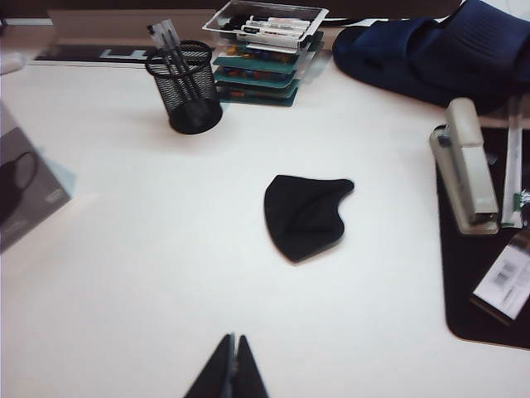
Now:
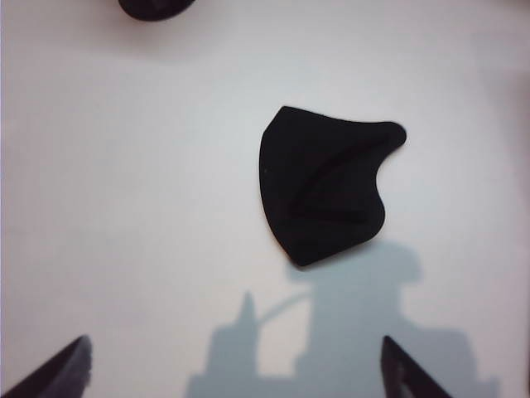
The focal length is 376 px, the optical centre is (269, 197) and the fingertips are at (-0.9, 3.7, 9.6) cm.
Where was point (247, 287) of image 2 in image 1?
[261, 273]
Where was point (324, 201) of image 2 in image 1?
[306, 222]
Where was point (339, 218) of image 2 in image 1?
[316, 230]
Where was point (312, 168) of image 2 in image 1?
[297, 206]
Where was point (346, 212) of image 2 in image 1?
[320, 227]
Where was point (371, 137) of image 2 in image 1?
[332, 187]
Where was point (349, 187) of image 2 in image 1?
[320, 214]
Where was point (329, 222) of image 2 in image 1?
[310, 233]
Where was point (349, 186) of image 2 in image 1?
[321, 213]
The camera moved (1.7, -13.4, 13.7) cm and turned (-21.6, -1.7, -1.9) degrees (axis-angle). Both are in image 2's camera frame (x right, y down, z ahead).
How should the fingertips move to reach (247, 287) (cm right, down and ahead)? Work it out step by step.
Same point in image 1: (261, 273)
Lens distortion: small
With the camera's turn undone = (261, 273) rotated by (21.6, 1.7, 1.9) degrees = (272, 129)
Parallax in y = 129 − 287 = -158 px
Pixels from centre = 129 − 197 = -68 px
Depth = (focal length × move down − pixels from centre × move ahead) / parallax = (376 × (-13.4) − (-68) × 13.7) / (-158) = (-5038.4 − (-931.6)) / (-158) = -4106.8 / (-158) = 26.0 cm
Right of the camera = (x − centre x) × depth / focal length = (247 − 269) × 26.0 / 376 = -1.5 cm
Down from the camera = (y − centre y) × depth / focal length = (287 − 197) × 26.0 / 376 = 6.2 cm
Offset = (right, down, depth) − fingertips = (-1.5, 6.2, 26.0) − (-0.9, 3.7, 9.6) = (-0.6, 2.5, 16.4) cm
Between the fingers? no
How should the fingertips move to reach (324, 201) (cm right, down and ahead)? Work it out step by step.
Same point in image 1: (306, 222)
Lens distortion: small
With the camera's turn undone = (306, 222) rotated by (21.6, 1.7, 1.9) degrees = (321, 78)
Parallax in y = 78 − 201 = -123 px
Pixels from centre = 78 − 197 = -119 px
Depth = (focal length × move down − pixels from centre × move ahead) / parallax = (376 × (-13.4) − (-119) × 13.7) / (-123) = (-5038.4 − (-1630.3)) / (-123) = -3408.1 / (-123) = 27.7 cm
Right of the camera = (x − centre x) × depth / focal length = (324 − 269) × 27.7 / 376 = 4.1 cm
Down from the camera = (y − centre y) × depth / focal length = (201 − 197) × 27.7 / 376 = 0.3 cm
Offset = (right, down, depth) − fingertips = (4.1, 0.3, 27.7) − (-0.9, 3.7, 9.6) = (5.0, -3.4, 18.1) cm
Between the fingers? no
